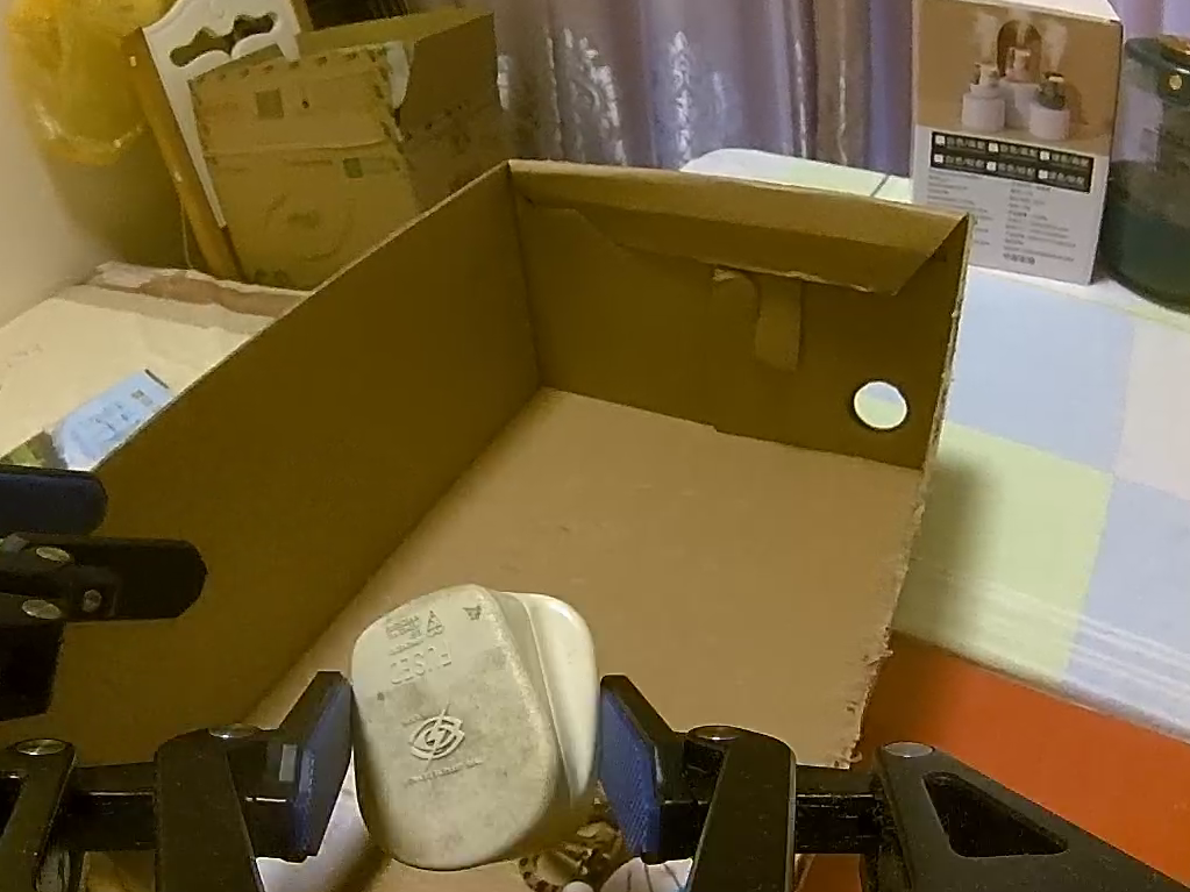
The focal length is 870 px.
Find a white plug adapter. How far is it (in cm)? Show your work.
Pixel: (471, 686)
Endpoints: (472, 586), (480, 864)
Size in pixels = √((480 − 472)² + (864 − 586)²) = 278 px
Actual size ≈ 4.3 cm
Depth = focal length × actual size ÷ size in pixels = 870 × 4.3 ÷ 278 = 13.5 cm
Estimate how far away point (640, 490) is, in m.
0.39
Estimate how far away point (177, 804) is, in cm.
8.0
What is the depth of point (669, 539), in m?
0.36
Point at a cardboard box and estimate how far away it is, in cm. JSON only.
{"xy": [1013, 62], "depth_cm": 39.5}
